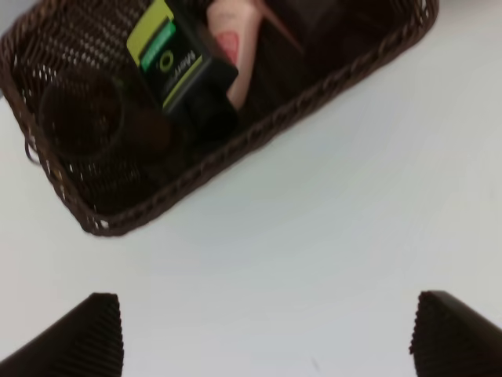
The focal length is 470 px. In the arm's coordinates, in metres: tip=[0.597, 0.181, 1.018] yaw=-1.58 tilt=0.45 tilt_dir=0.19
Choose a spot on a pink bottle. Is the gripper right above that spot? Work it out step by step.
Pink bottle: pixel (234, 20)
Going straight down, the gripper lands at: (291, 237)
Gap right in the picture ≈ -0.043 m
Gap up in the picture ≈ 0.175 m
Picture right, in the arm's axes = (cos(yaw), sin(yaw)) = (cos(-1.58), sin(-1.58)) = (-0.009, -1.000)
Picture up, in the arm's axes = (-sin(yaw), cos(yaw)) = (1.000, -0.009)
Move = gap right * picture right + gap up * picture up = -0.043 * (-0.009, -1.000) + 0.175 * (1.000, -0.009) = (0.175, 0.041) m
Goal = tip + move = (0.597, 0.181) + (0.175, 0.041) = (0.772, 0.222) m
Length of the move = sqrt(0.175^2 + 0.041^2) = 0.180 m
Lined up (within 0.02 m)? 0.180 >= 0.02, so no
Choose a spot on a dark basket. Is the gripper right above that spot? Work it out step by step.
Dark basket: pixel (61, 34)
Going straight down, the gripper lands at: (291, 237)
Gap right in the picture ≈ -0.183 m
Gap up in the picture ≈ 0.168 m
Picture right, in the arm's axes = (cos(yaw), sin(yaw)) = (cos(-1.58), sin(-1.58)) = (-0.009, -1.000)
Picture up, in the arm's axes = (-sin(yaw), cos(yaw)) = (1.000, -0.009)
Move = gap right * picture right + gap up * picture up = -0.183 * (-0.009, -1.000) + 0.168 * (1.000, -0.009) = (0.170, 0.181) m
Goal = tip + move = (0.597, 0.181) + (0.170, 0.181) = (0.767, 0.362) m
Length of the move = sqrt(0.170^2 + 0.181^2) = 0.248 m
Lined up (within 0.02 m)? 0.248 >= 0.02, so no
